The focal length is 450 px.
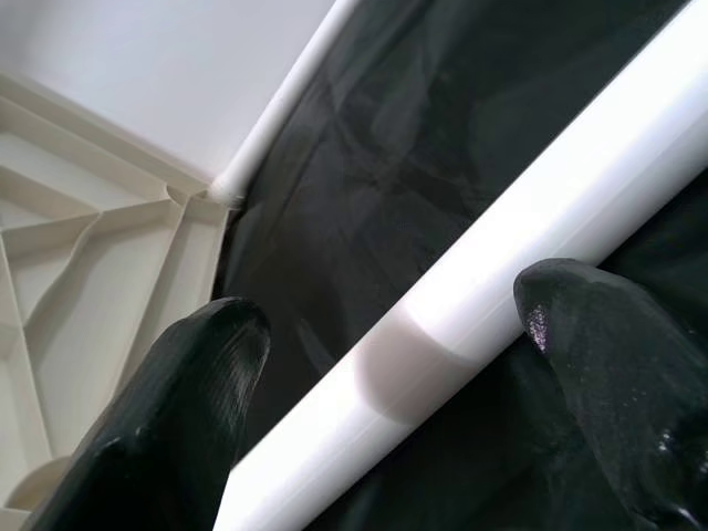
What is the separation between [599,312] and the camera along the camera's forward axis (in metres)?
0.074

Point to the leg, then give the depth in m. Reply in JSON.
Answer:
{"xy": [465, 299], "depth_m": 0.115}

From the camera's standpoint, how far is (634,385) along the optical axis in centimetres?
6.5

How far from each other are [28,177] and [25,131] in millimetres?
76

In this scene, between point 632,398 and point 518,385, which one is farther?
point 518,385

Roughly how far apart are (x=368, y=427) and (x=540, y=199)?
0.078 metres

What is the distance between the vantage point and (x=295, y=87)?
0.550 metres

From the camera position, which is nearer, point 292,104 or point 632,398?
point 632,398

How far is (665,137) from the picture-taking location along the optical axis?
0.097 meters

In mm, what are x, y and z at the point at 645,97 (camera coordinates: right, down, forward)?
(65, -36, 99)

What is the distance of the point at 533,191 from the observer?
110 millimetres

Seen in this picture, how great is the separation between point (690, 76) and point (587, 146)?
2.3 centimetres

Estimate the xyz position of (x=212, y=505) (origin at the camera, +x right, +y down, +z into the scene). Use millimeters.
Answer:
(-22, 38, 69)

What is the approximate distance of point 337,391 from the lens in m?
0.133

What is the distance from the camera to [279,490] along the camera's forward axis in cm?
14.2

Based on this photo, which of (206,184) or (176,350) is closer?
(176,350)

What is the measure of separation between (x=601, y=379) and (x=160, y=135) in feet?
1.856

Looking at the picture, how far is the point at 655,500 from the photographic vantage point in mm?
62
